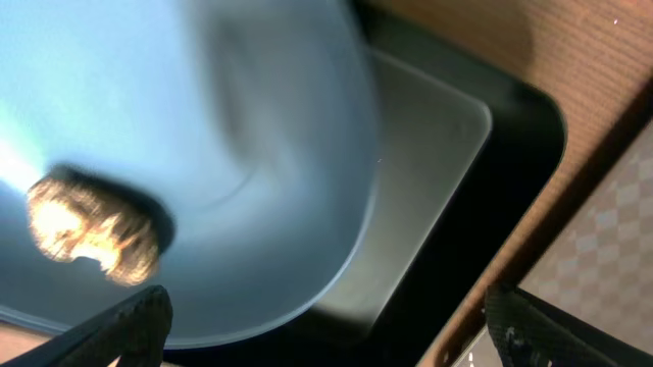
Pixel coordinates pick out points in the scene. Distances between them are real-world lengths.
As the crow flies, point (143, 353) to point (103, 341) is two centimetres.
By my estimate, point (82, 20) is fourteen centimetres from the camera.
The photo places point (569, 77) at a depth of sixteen centimetres.
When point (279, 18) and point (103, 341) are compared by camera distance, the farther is point (279, 18).
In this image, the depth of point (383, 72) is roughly sixteen centimetres.
